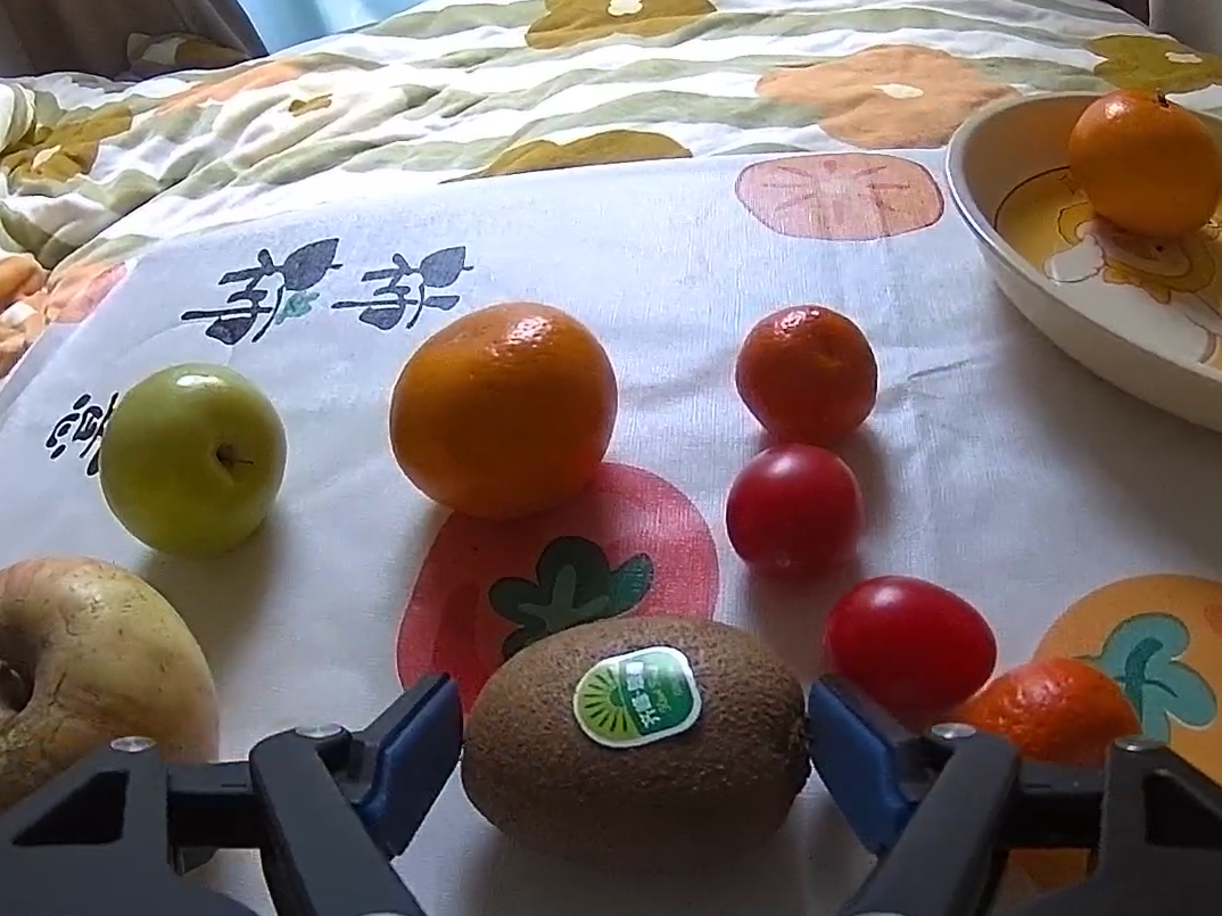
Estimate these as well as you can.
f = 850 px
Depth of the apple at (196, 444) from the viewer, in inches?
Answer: 7.9 inches.
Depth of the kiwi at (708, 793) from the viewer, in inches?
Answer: 5.2 inches.
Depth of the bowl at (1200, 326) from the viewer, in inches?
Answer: 8.9 inches.
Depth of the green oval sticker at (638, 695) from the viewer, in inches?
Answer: 5.5 inches.
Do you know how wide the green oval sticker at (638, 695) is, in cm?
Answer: 2.1 centimeters.
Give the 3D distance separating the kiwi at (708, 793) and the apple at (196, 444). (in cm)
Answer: 15.5 centimeters.
